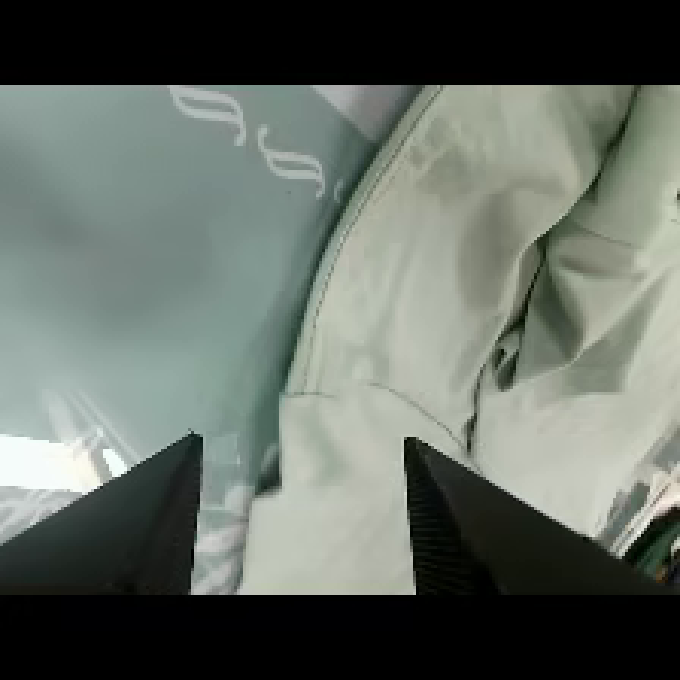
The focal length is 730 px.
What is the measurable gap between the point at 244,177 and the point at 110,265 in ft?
0.14

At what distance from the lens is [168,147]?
0.18 m

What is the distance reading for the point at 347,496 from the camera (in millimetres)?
332

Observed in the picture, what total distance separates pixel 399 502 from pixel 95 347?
0.22 m

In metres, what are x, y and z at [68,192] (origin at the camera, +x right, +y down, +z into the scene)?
(-0.056, -0.036, 0.164)

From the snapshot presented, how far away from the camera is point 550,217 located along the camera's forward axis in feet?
1.03

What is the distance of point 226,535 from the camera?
28.0 cm

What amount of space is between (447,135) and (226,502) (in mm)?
151

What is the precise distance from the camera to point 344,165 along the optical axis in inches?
8.67

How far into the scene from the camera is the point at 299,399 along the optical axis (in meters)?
0.27

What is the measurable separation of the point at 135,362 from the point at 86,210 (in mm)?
49

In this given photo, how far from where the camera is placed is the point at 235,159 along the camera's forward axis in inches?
7.52

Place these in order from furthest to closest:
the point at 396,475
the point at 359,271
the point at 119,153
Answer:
the point at 396,475 > the point at 359,271 > the point at 119,153

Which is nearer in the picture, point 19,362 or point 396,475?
point 19,362

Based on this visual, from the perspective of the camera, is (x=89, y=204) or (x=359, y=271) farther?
(x=359, y=271)

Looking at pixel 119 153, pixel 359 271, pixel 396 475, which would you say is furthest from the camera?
pixel 396 475

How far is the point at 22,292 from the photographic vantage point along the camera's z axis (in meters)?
0.17

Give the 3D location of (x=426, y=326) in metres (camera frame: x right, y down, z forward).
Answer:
(0.046, -0.010, 0.303)

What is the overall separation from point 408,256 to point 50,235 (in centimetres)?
13.9

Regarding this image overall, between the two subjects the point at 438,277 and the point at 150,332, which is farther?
the point at 438,277

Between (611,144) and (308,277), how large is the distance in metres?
0.16

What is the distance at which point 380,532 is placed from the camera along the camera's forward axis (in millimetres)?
379

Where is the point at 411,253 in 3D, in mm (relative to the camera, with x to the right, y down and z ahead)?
(35, -36, 268)
